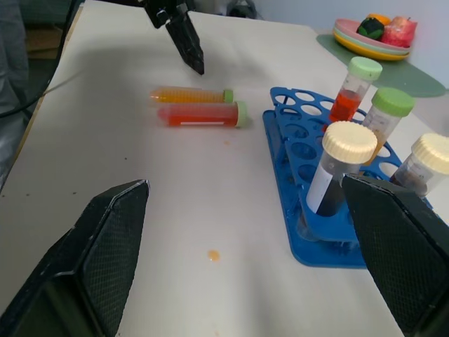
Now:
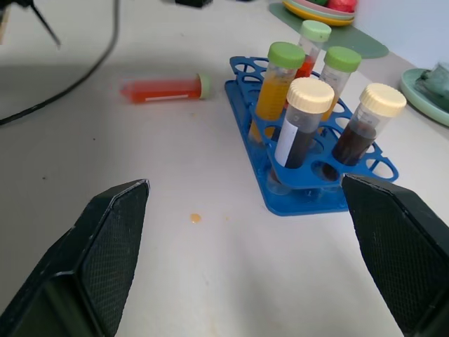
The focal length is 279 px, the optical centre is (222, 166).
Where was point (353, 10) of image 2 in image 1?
[408, 46]
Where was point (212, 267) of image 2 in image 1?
[224, 314]
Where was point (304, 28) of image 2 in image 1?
[353, 65]
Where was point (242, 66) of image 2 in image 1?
[282, 97]
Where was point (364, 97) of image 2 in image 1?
[417, 149]
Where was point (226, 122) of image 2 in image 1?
[260, 154]
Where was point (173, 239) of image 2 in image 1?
[187, 276]
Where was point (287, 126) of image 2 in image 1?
[321, 172]
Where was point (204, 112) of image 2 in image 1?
[238, 141]
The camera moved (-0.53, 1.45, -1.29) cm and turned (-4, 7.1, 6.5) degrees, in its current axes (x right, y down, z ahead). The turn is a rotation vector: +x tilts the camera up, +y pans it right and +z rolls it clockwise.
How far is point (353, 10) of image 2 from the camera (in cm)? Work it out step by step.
In image 1: (408, 46)
Lens distortion: small
With the camera's turn undone = (408, 46) rotated by (4, -7.1, -6.5) degrees = (352, 13)
Disparity in y = 13 − 10 = 3 px, too small to triangulate
Depth ≈ 71.3 cm
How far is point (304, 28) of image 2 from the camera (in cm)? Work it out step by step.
In image 1: (353, 65)
Lens distortion: small
With the camera's turn undone = (353, 65) rotated by (4, -7.1, -6.5) degrees = (303, 36)
Disparity in y = 36 − 28 = 8 px, too small to triangulate
Depth ≈ 31.5 cm
